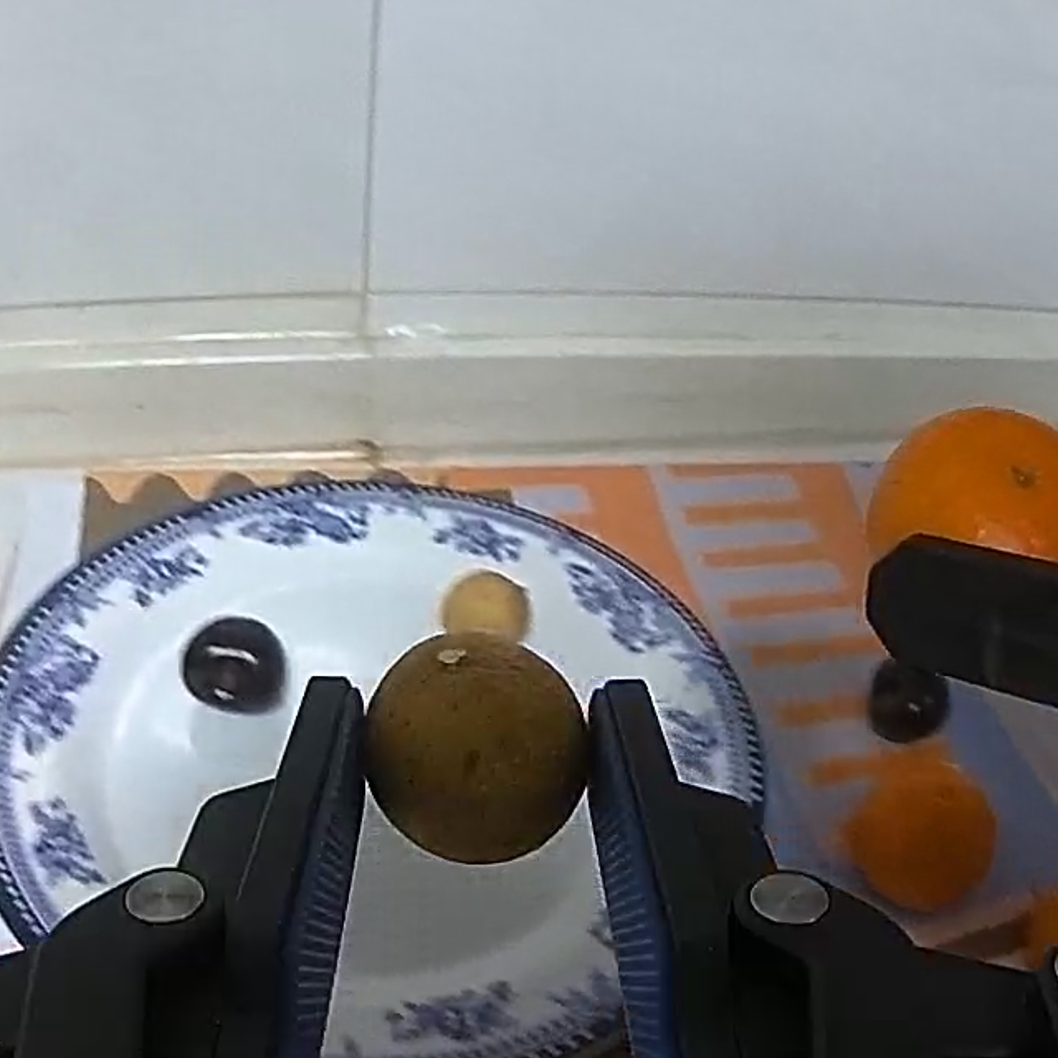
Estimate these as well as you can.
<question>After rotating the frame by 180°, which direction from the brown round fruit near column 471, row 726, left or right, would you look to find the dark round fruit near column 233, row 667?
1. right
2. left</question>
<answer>1</answer>
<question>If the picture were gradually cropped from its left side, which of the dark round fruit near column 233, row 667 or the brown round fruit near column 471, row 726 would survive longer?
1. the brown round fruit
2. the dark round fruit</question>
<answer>1</answer>
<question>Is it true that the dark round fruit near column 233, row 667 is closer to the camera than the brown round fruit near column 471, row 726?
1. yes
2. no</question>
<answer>2</answer>
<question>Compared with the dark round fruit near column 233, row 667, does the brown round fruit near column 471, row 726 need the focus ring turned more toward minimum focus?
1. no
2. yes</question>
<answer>2</answer>
